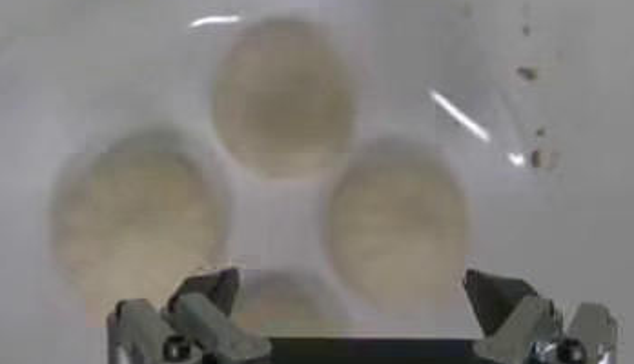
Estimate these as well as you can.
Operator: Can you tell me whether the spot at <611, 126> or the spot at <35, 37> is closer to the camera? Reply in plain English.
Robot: Depth-wise, of the spot at <611, 126> and the spot at <35, 37>, the nearer is the spot at <35, 37>.
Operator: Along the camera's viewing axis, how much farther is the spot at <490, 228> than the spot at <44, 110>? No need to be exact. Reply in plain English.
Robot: Compared with the spot at <44, 110>, the spot at <490, 228> is farther from the lens by 56 mm.
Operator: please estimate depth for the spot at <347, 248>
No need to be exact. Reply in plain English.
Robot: From the viewpoint of this photo, the spot at <347, 248> is 329 mm away.
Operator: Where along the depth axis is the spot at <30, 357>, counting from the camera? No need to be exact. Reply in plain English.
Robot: The z-distance from the camera to the spot at <30, 357> is 287 mm.
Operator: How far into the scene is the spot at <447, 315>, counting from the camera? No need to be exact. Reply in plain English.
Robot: The camera sees the spot at <447, 315> at a depth of 338 mm.
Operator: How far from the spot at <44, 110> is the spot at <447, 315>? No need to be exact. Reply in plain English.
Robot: The distance separating the spot at <447, 315> and the spot at <44, 110> is roughly 238 mm.
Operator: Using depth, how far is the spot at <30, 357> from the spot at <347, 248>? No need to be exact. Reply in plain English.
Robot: The distance of the spot at <30, 357> from the spot at <347, 248> is about 164 mm.
